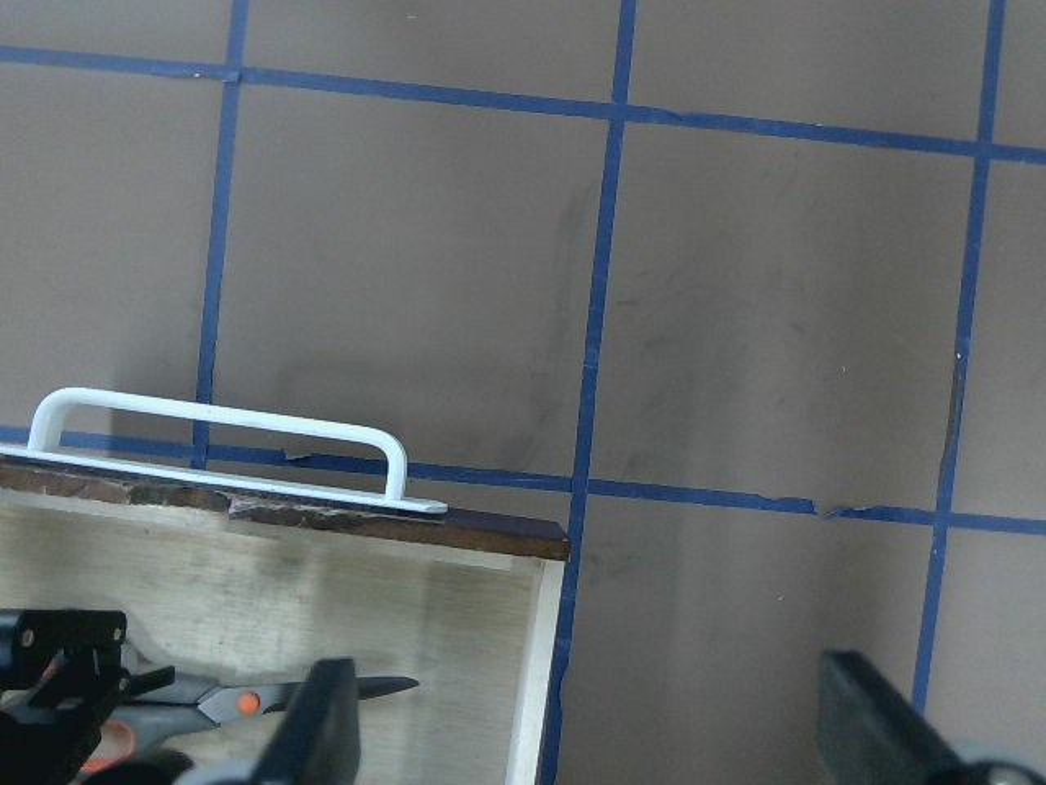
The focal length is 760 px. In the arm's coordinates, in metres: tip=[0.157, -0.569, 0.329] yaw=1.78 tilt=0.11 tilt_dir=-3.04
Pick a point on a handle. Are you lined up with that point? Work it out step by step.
Handle: pixel (49, 421)
Spot straight below the gripper: (553, 540)
Offset right in the picture ≈ -0.222 m
Offset up in the picture ≈ 0.052 m
Picture right, in the arm's axes = (cos(yaw), sin(yaw)) = (cos(1.78), sin(1.78)) = (-0.208, 0.978)
Picture up, in the arm's axes = (-sin(yaw), cos(yaw)) = (-0.978, -0.208)
Move = offset right × picture right + offset up × picture up = -0.222 × (-0.208, 0.978) + 0.052 × (-0.978, -0.208) = (-0.005, -0.228) m
New position = tip + move = (0.157, -0.569) + (-0.005, -0.228) = (0.152, -0.797) m
Distance to move = √((-0.005)² + (-0.228)²) = 0.228 m
Lined up (within 0.02 m)? 0.228 ≥ 0.02, so no
